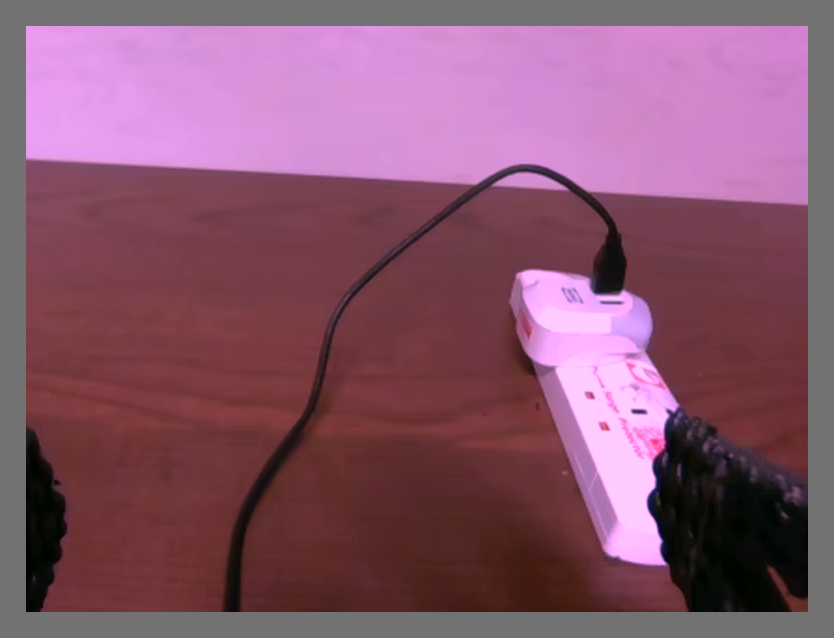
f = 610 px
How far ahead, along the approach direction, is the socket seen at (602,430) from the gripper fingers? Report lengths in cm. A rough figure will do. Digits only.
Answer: 17
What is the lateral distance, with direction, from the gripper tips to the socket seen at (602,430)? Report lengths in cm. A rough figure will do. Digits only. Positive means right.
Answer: +13
